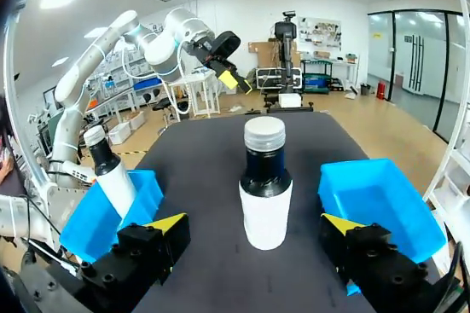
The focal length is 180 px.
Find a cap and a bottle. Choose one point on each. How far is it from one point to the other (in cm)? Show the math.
Cap: at (264, 131), depth ≈ 16.3 cm
Bottle: at (265, 181), depth ≈ 18.6 cm
Gap in the image plane ≈ 4.8 cm
Depth gap = 18.6 - 16.3 = 2.3 cm
Total distance = sqrt(gap in the image plane^2 + depth gap^2) = sqrt(4.8^2 + 2.3^2) = 5.3 cm
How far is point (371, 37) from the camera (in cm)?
351.4
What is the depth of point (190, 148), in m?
0.526
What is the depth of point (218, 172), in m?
0.428
